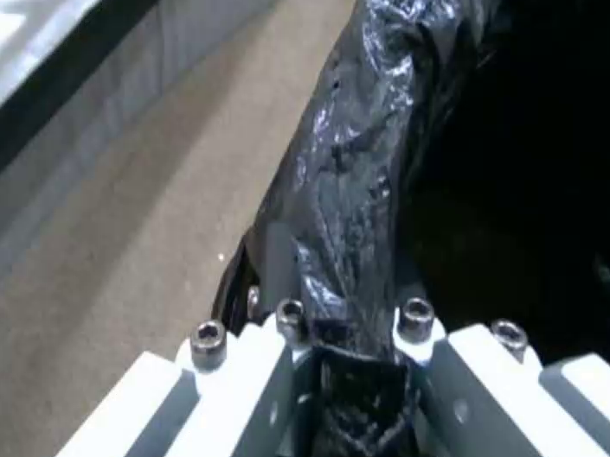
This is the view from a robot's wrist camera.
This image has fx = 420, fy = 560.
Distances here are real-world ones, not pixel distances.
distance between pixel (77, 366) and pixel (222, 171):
12.2 in
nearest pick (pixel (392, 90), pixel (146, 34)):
pixel (392, 90)
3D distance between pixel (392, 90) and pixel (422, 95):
0.4 in
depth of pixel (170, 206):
25.5 in
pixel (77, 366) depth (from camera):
20.0 in
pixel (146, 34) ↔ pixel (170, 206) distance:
8.5 in
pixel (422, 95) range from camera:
4.6 in
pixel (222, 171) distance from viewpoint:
27.5 in
